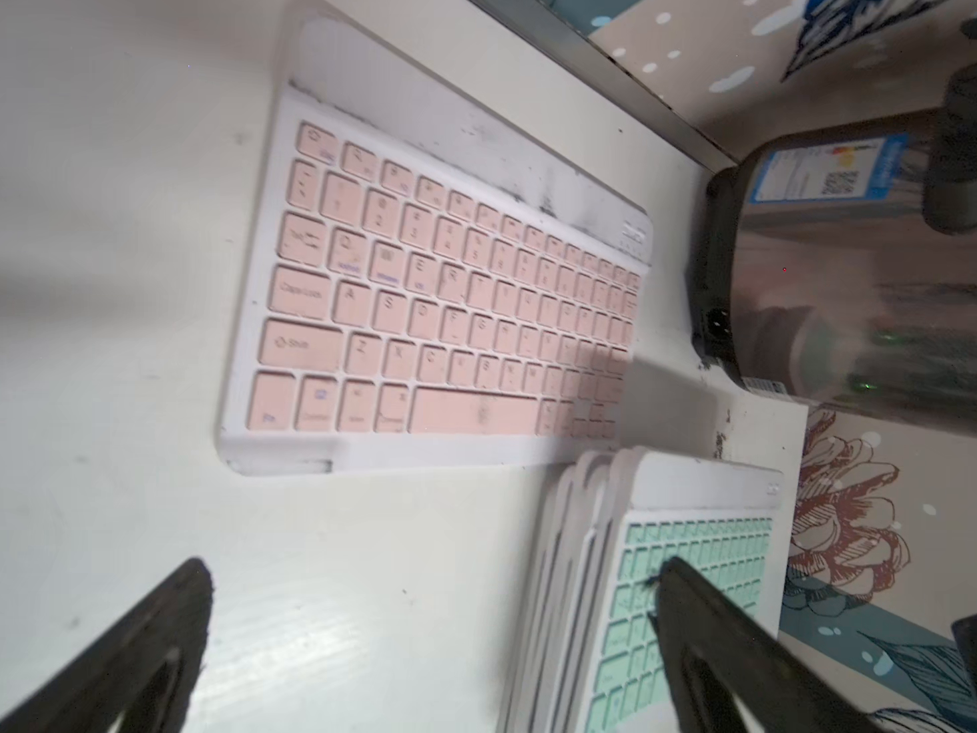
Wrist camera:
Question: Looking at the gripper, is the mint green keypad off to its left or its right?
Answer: For the mint green keypad, it's right.

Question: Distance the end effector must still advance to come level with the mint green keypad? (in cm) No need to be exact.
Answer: Still 14cm.

